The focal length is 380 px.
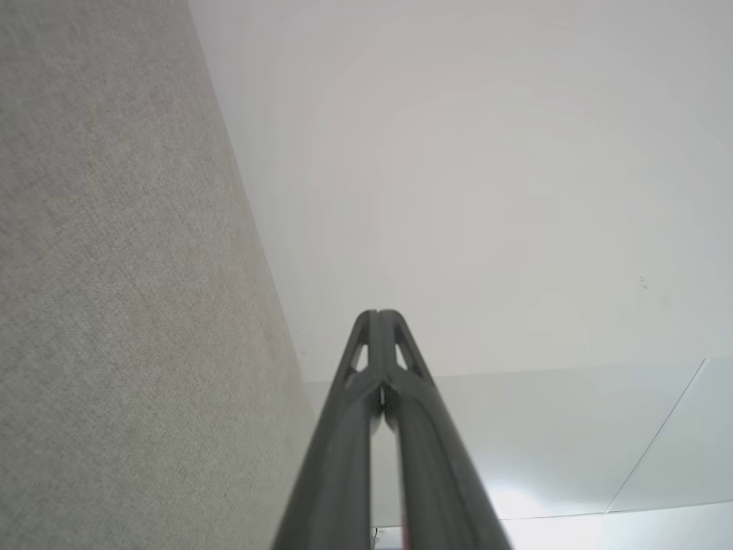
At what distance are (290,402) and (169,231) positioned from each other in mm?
323

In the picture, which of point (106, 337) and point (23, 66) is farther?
point (106, 337)

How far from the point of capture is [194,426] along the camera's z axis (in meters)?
0.264

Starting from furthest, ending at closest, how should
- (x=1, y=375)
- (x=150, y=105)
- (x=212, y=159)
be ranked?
(x=212, y=159) → (x=150, y=105) → (x=1, y=375)

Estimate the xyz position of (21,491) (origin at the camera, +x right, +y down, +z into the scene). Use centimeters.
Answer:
(-13.8, 8.7, 14.7)

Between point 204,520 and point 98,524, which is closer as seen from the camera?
point 98,524

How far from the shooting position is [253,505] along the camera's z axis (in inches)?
14.12

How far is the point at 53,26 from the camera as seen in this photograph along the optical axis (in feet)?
0.536

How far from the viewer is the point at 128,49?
0.710 feet

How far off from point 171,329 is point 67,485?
9.6cm

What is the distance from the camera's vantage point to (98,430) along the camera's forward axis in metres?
0.184

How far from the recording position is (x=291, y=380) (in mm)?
518

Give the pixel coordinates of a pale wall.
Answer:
(542, 190)

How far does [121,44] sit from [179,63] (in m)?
0.070

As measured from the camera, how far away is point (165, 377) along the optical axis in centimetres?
23.5

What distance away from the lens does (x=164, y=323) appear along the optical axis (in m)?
0.235

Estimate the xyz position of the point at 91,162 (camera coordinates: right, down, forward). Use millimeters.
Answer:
(-137, -56, 184)

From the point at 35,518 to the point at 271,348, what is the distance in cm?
28.1
